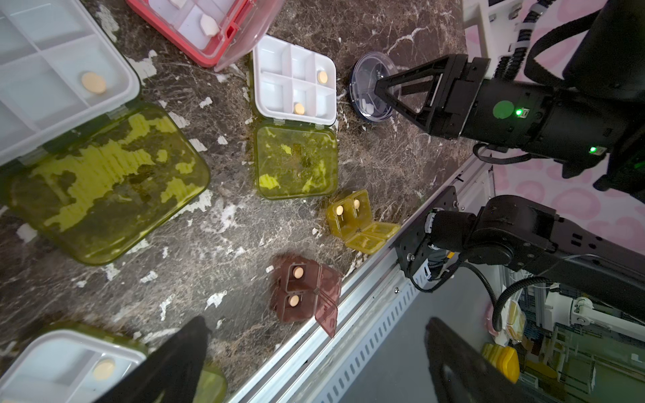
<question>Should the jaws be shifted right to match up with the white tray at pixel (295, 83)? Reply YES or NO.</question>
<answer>NO</answer>
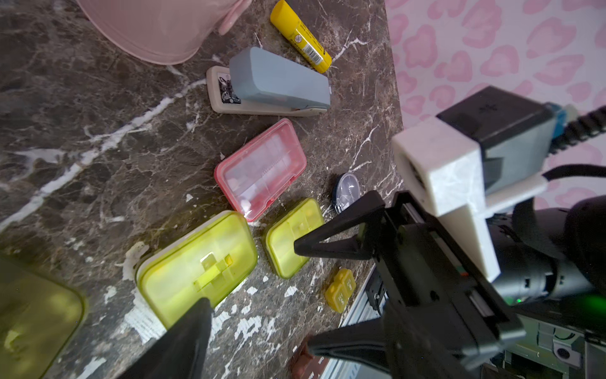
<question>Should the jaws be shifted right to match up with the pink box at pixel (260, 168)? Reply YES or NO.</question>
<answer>NO</answer>
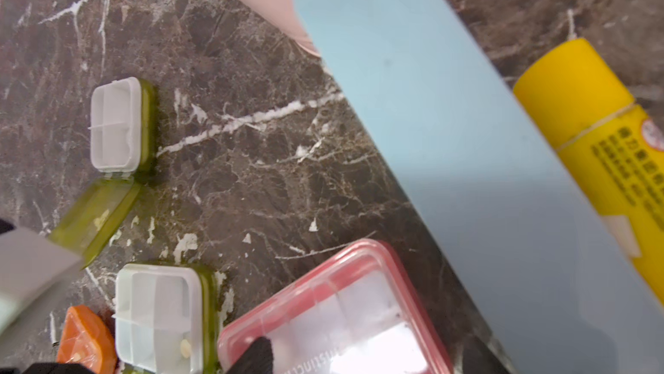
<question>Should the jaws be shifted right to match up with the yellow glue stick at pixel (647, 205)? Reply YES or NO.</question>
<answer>YES</answer>
